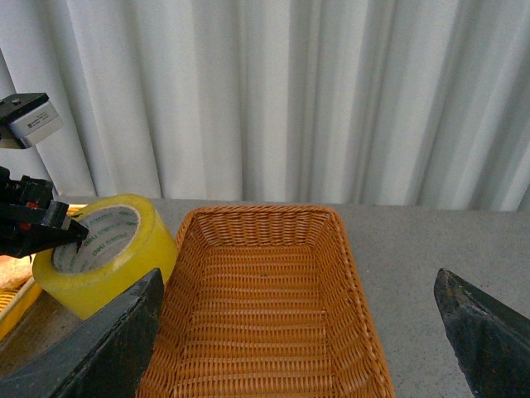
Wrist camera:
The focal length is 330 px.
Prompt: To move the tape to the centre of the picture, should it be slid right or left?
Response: Right

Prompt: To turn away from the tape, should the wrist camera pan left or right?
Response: Right

